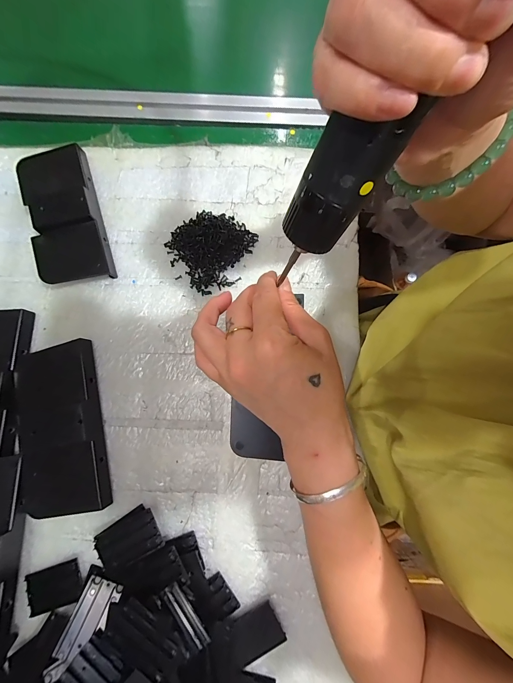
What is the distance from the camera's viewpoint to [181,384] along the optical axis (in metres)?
0.30

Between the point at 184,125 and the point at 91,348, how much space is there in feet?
0.99

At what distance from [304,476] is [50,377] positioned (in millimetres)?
263

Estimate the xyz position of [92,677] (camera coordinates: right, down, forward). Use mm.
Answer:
(-131, 268, 227)

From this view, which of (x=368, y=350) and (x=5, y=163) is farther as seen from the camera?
(x=5, y=163)

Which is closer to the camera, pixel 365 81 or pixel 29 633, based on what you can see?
pixel 365 81

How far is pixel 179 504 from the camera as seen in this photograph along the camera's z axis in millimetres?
284

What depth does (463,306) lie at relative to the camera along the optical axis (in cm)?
18.8

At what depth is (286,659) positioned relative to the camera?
0.26 m

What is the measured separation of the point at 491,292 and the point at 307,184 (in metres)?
0.13

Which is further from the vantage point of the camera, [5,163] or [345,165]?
[5,163]

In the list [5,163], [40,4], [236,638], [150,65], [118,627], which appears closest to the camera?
[118,627]

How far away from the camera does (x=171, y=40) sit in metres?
0.84

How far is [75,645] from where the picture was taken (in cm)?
24.0

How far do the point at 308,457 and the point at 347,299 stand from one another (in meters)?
0.19

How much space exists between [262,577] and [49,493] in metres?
0.22

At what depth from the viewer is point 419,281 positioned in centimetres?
30.5

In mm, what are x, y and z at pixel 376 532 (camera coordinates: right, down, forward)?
(83, 132, 197)

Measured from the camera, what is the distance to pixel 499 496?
149mm

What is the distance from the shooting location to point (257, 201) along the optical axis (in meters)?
0.34

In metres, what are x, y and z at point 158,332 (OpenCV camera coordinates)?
(-0.108, -0.010, 0.313)

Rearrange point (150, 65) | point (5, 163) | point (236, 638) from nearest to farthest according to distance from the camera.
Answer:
point (236, 638)
point (5, 163)
point (150, 65)

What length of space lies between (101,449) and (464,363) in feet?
1.04
